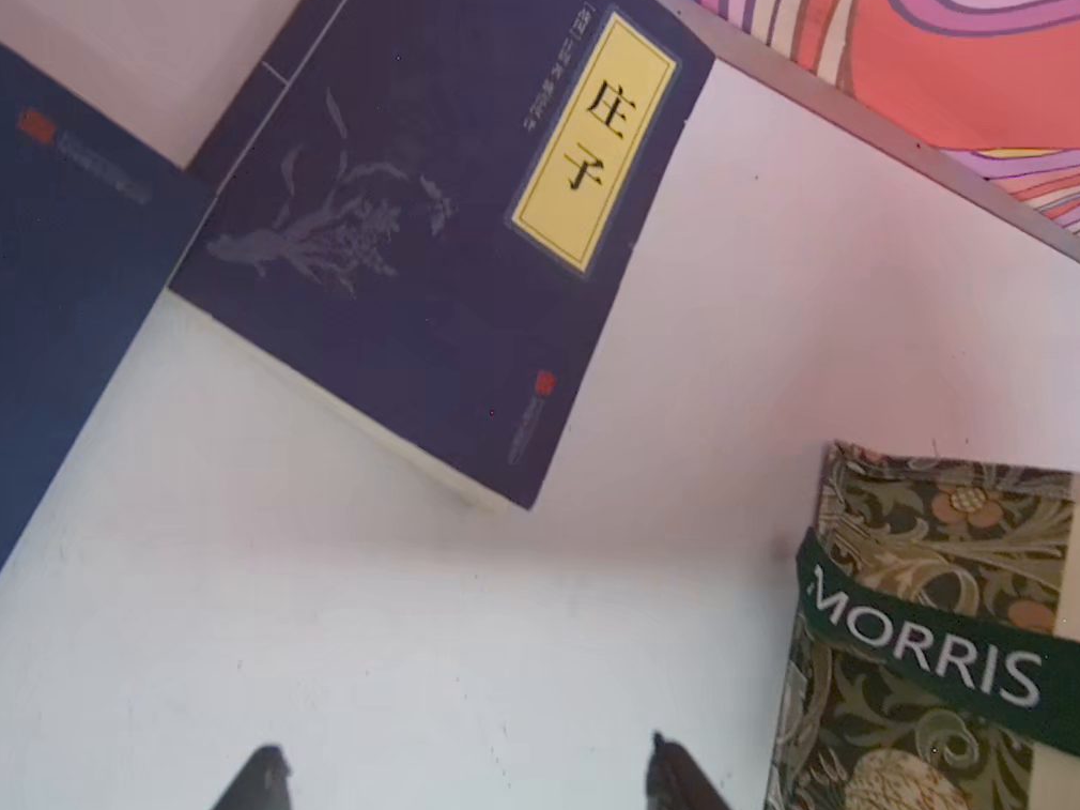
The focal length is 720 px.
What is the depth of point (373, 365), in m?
0.21
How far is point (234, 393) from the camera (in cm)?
20.5
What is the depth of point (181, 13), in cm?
20.4
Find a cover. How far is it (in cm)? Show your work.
Position in the image: (442, 142)
Edge pixels: (281, 33), (628, 261)
Size in pixels = sqrt((628 - 281)^2 + (261 - 33)^2) = 415 px
True size: about 13.0 cm
Depth = focal length * true size / size in pixels = 720 * 13.0 / 415 = 22.6 cm
